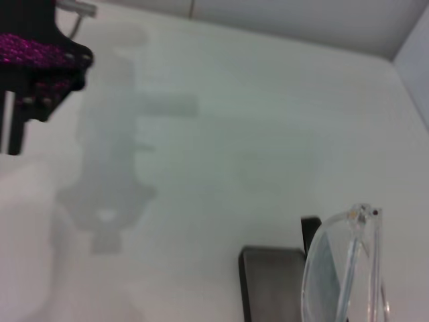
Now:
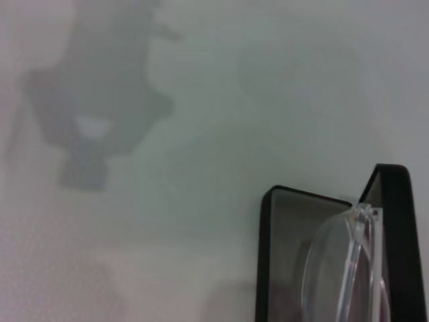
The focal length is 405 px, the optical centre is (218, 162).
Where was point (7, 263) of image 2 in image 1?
out of view
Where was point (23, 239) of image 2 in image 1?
[85, 311]
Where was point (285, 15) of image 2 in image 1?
[236, 132]
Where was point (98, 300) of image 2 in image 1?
out of view
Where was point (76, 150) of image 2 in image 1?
[110, 248]
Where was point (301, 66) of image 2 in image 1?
[254, 163]
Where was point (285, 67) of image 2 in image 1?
[242, 166]
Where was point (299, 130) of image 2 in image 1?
[260, 207]
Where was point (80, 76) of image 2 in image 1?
[105, 199]
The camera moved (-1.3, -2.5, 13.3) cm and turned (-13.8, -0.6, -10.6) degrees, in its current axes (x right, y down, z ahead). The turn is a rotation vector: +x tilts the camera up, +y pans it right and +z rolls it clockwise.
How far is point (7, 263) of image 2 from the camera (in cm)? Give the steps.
Same point in image 1: out of view, so can't triangulate
Depth ≈ 21.7 cm
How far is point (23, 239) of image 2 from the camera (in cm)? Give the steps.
Same point in image 1: (85, 311)
Lens distortion: small
Without the rotation = (85, 311) rotated by (13.8, 0.6, 10.6) degrees = (81, 183)
Shift in x = 81 − 23 = 58 px
Pixels from centre = 81 − 218 = -137 px
Depth = (focal length × move right − pixels from centre × move ahead) ÷ shift = (405 × (-1.3) − (-137) × 13.3) ÷ 58 = (-526.5 − (-1822.1)) ÷ 58 = 1295.6 ÷ 58 = 22.3 cm
